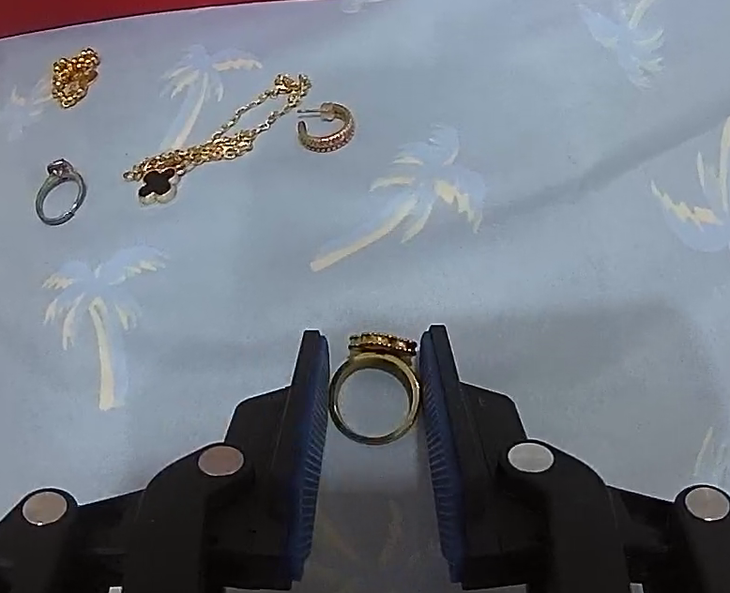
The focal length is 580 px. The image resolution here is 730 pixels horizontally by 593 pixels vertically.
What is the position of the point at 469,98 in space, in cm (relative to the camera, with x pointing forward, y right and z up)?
(17.1, 3.3, 6.1)

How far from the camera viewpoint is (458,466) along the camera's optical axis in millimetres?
82

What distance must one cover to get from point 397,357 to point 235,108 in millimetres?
109

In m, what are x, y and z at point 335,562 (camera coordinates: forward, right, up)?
(0.112, -0.006, -0.056)

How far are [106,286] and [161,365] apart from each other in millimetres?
34

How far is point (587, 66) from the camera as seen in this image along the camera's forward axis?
171 millimetres

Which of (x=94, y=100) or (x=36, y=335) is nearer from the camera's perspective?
(x=36, y=335)

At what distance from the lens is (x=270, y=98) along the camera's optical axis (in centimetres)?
18.6

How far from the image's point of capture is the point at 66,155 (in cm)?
19.1

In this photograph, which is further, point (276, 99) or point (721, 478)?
point (276, 99)

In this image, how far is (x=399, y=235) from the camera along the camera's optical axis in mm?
150

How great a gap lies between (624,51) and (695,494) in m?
0.158

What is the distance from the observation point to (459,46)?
0.605 feet

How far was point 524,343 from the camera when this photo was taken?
0.129 metres

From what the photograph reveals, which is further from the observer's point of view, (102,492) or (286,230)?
(286,230)

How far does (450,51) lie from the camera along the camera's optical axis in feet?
0.601

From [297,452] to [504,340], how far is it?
6.4 cm

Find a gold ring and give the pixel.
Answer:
[374,397]
